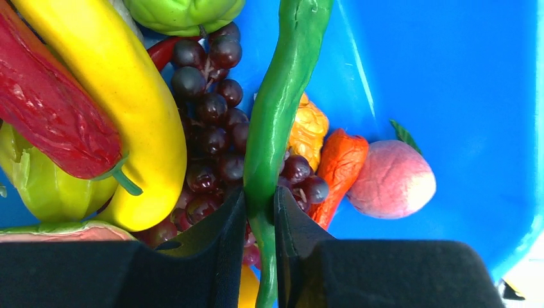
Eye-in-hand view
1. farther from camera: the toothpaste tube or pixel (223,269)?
not in this picture
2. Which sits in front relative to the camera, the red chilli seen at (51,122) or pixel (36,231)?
red chilli seen at (51,122)
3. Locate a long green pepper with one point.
(276,122)
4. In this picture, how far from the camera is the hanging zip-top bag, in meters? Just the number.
no hanging zip-top bag visible
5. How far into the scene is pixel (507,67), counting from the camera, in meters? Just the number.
0.156
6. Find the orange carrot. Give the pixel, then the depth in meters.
(340,163), 0.230 m
